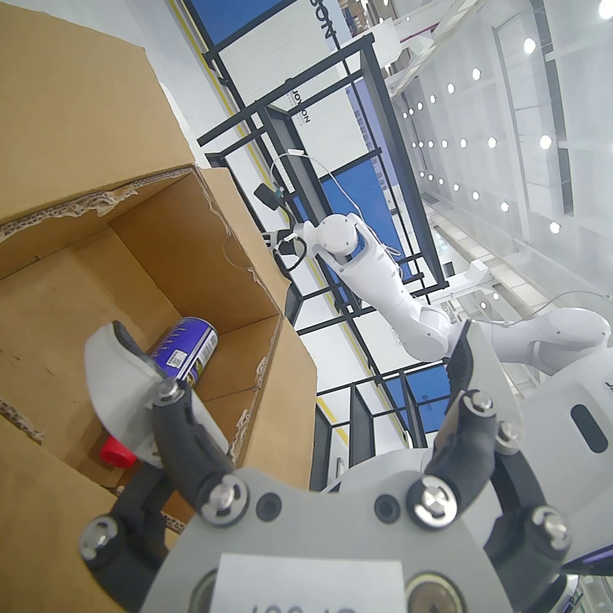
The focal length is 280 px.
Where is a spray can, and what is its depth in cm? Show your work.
Pixel: (187, 348)
Edges: (164, 335), (207, 360)
Size in pixels = √((207 − 164)² + (360 − 335)²) = 50 px
Actual size ≈ 6.3 cm
Distance = focal length × actual size / size in pixels = 280 × 6.3 / 50 = 35.3 cm
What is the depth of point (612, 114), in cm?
305.7
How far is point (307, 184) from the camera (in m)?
1.016
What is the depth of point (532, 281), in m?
4.889
